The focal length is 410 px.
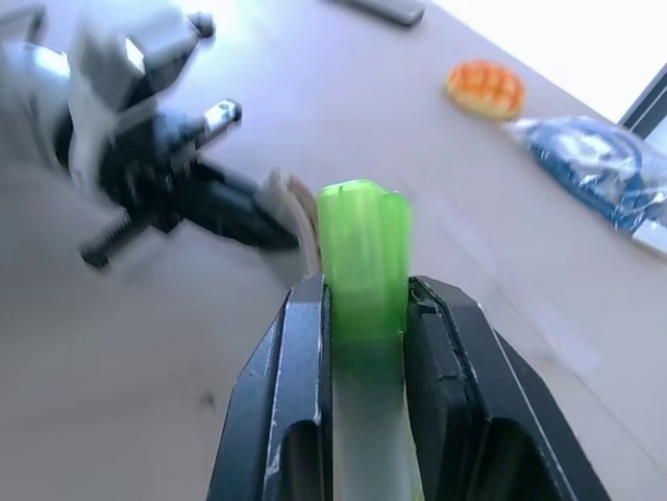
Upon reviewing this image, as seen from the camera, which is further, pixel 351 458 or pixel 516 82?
pixel 516 82

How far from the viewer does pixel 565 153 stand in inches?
17.87

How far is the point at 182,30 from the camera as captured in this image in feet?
0.562

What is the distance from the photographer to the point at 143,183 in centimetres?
21.2

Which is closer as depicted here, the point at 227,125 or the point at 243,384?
the point at 243,384

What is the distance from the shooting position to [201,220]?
224 millimetres

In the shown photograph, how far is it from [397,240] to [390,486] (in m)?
0.054

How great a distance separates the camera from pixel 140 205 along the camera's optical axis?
21.8 cm

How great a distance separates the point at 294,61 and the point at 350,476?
1.595 feet

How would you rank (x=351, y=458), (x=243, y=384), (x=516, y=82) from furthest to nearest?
(x=516, y=82), (x=351, y=458), (x=243, y=384)

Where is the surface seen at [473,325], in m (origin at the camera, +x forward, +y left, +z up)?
(0.071, -0.025, -0.013)

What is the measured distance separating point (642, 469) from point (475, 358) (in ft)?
0.915

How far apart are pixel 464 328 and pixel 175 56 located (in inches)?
6.43

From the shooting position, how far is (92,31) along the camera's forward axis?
160 mm

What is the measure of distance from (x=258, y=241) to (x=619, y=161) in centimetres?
45.4

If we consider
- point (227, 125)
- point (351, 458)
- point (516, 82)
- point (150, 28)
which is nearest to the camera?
point (351, 458)

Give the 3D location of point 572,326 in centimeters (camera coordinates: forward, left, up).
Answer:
(31.8, -19.1, -5.9)

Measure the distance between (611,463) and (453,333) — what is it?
26.1cm

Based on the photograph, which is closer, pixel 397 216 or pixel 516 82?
pixel 397 216

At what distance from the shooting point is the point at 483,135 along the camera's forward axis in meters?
0.498

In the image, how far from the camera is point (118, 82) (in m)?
0.170

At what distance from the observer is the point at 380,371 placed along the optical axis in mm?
88

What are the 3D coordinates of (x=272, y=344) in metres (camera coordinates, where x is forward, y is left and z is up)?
(0.069, 0.009, -0.016)
